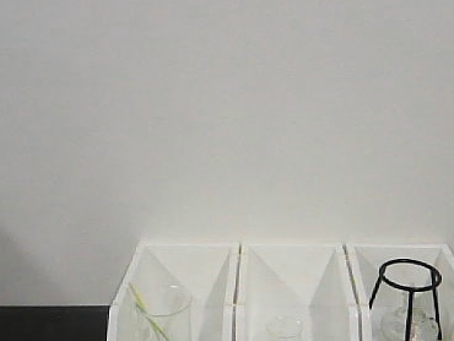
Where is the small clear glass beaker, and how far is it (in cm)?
(282, 331), 88.5 cm
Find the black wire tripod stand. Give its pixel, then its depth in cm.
(409, 275), 92.0 cm
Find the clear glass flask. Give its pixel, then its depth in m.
(392, 310), 0.947 m
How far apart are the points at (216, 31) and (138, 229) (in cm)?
31.3
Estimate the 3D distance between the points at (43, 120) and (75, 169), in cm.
8.0
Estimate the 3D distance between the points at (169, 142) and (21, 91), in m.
0.214
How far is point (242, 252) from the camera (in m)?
0.900
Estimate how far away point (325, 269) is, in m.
0.924
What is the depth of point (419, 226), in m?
0.904
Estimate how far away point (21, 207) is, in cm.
90.6
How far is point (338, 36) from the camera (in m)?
0.796
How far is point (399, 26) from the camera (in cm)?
79.4
